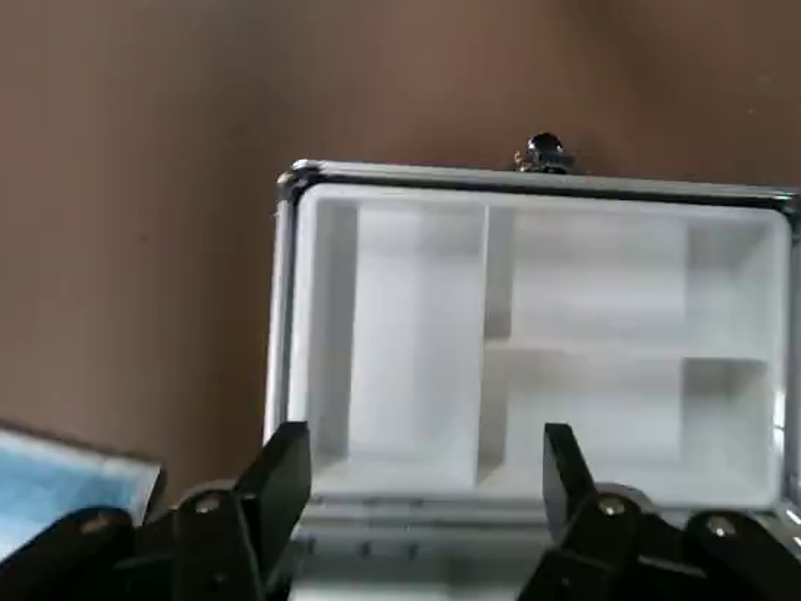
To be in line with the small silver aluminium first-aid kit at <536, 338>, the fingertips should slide 0.046 metres right.
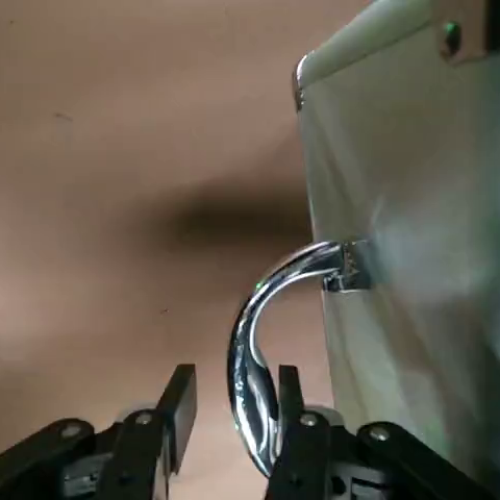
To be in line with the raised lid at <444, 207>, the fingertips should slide 0.058 metres right.
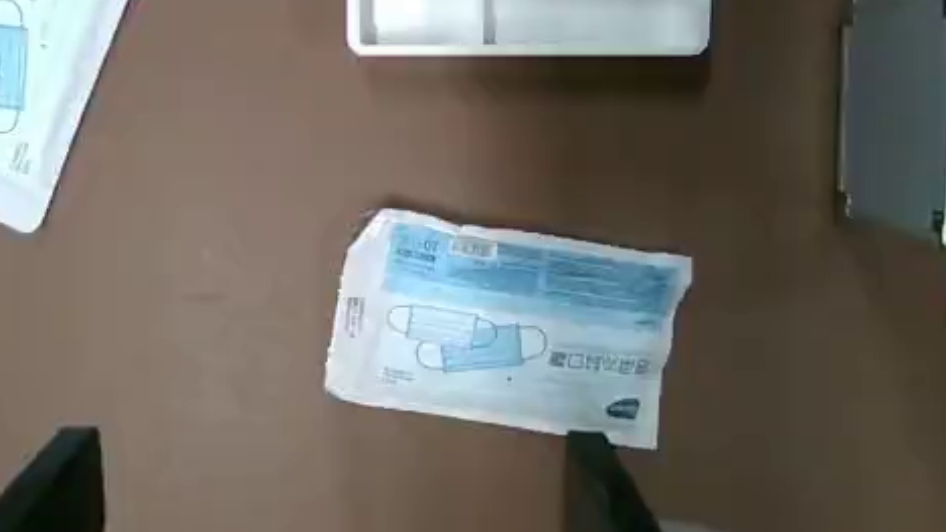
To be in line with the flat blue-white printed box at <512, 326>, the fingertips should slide 0.095 metres right.
